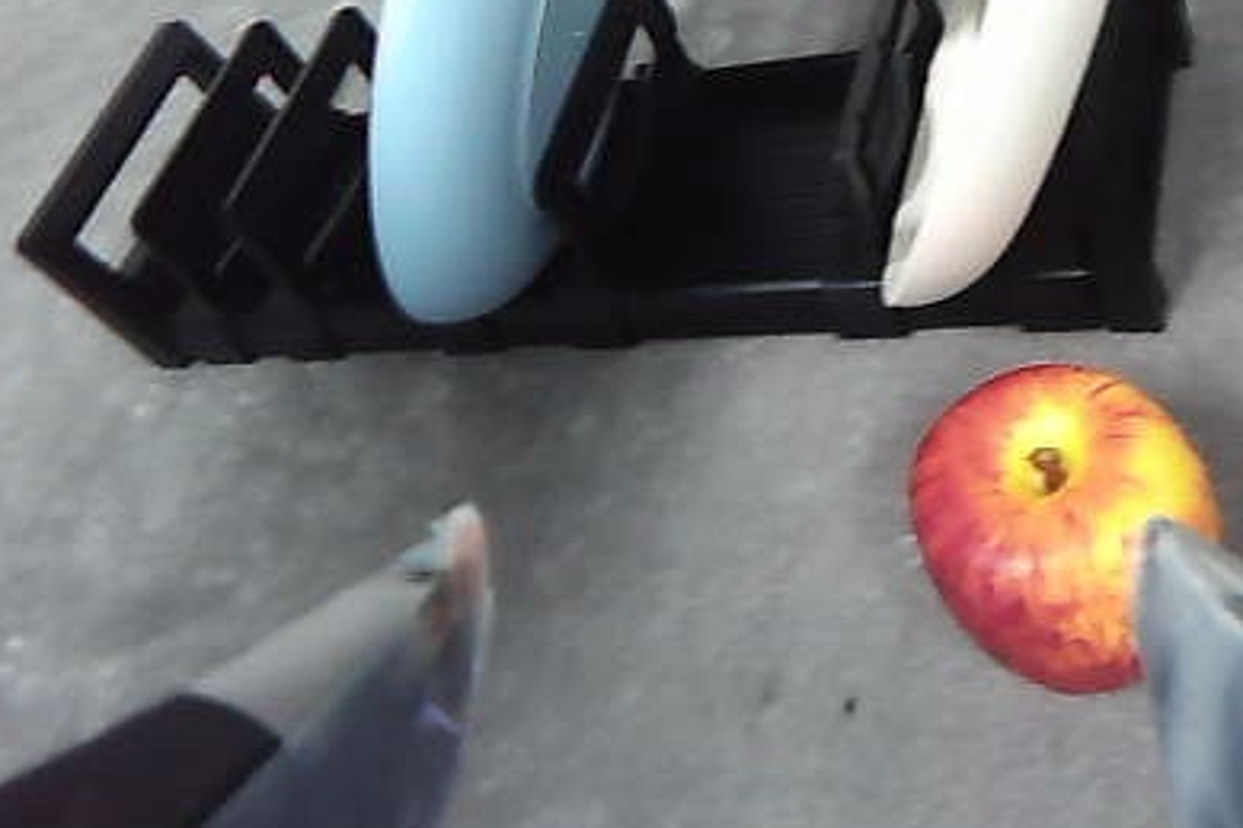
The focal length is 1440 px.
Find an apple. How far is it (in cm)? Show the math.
Location: (1062, 522)
Endpoints: (980, 645), (1131, 385)
Span in pixels = √((1131 − 980)² + (645 − 385)²) = 301 px
True span ≈ 6.9 cm
Distance from the camera = focal length × true span ÷ span in pixels = 1440 × 6.9 ÷ 301 = 33.0 cm
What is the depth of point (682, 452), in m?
0.45
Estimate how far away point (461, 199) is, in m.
0.39
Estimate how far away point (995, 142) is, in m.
0.32
